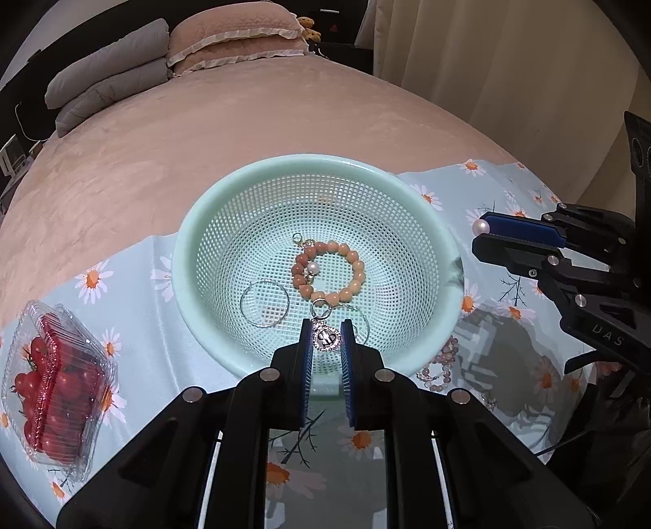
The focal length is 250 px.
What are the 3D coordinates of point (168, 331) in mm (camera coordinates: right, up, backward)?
(-136, -58, -183)

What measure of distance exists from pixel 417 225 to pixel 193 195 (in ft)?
0.867

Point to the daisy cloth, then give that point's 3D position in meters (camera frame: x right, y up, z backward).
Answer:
(134, 354), at (-0.172, -0.081, -0.168)

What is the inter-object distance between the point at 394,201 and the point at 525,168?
595 mm

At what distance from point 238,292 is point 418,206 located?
6.97 inches

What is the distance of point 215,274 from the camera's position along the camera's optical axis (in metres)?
0.191

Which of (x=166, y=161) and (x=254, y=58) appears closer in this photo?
(x=166, y=161)

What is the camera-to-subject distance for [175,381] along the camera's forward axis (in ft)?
0.534

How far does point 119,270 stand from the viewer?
0.203m

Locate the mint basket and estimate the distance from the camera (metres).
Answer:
(427,212), 0.199 metres

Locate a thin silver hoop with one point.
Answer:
(265, 303)

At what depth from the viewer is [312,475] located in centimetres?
13.9

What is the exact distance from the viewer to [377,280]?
0.795ft

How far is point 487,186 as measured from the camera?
1.152 feet

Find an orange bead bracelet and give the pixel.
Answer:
[350, 281]

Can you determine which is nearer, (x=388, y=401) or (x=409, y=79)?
(x=388, y=401)

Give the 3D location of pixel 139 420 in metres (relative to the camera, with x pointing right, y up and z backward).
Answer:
(-0.159, -0.134, -0.138)

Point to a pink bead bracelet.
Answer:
(442, 366)

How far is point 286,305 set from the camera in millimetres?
216

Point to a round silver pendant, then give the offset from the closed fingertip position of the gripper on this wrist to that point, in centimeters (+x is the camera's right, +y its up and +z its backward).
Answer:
(326, 338), offset (0.1, -2.5, -7.0)

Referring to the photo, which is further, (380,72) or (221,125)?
(380,72)

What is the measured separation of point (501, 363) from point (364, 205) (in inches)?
8.78

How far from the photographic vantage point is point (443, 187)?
33.3 cm
